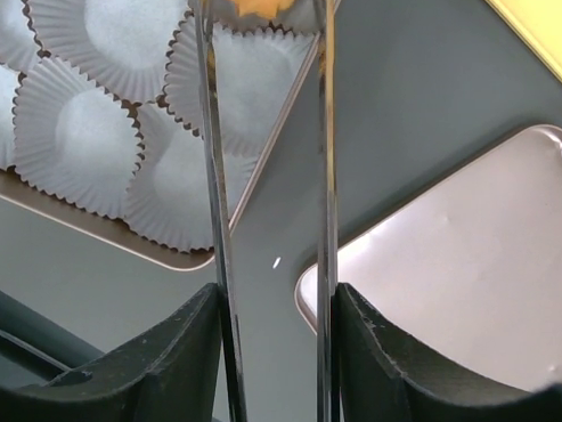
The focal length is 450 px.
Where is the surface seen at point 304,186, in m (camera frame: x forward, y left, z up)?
(0.266, -0.014, 0.014)

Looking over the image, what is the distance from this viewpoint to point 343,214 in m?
0.270

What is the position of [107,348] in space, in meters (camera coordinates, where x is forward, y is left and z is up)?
(0.294, 0.115, -0.091)

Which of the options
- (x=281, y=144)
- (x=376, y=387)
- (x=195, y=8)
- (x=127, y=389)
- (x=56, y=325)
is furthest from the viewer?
(x=56, y=325)

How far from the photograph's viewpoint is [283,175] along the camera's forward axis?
26.4cm

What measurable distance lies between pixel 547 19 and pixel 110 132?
24.4cm

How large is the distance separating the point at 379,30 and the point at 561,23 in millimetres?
100

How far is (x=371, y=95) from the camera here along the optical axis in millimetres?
253

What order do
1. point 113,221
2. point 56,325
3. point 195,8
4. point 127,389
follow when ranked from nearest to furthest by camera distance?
point 127,389 < point 195,8 < point 113,221 < point 56,325

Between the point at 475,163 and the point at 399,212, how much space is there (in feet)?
0.171

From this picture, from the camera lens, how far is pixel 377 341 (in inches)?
3.63

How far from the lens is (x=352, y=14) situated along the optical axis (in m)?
0.243

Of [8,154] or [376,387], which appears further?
[8,154]

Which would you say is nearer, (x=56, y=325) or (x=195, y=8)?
(x=195, y=8)

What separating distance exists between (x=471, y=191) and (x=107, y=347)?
25.2 centimetres

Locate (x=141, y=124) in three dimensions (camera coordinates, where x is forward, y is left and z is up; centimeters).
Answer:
(22.9, 7.0, 4.3)

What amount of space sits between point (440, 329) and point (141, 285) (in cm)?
19.5

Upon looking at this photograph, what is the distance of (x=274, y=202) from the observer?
268 mm

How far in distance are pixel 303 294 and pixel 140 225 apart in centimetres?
10.9

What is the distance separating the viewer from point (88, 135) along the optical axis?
24.4 centimetres

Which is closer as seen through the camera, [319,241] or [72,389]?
[72,389]

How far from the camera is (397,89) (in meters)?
0.252

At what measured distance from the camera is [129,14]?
225 mm
